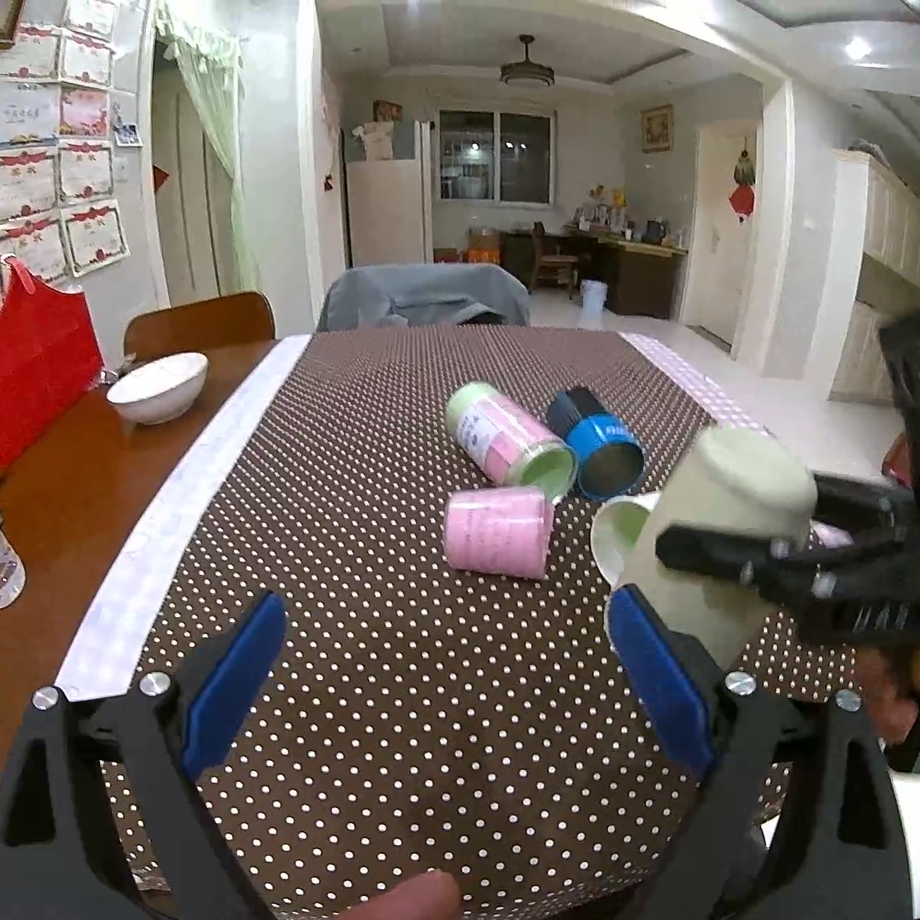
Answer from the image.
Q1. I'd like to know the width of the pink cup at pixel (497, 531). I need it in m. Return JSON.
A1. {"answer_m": 0.069}

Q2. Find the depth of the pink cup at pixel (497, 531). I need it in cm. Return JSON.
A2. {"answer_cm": 28.0}

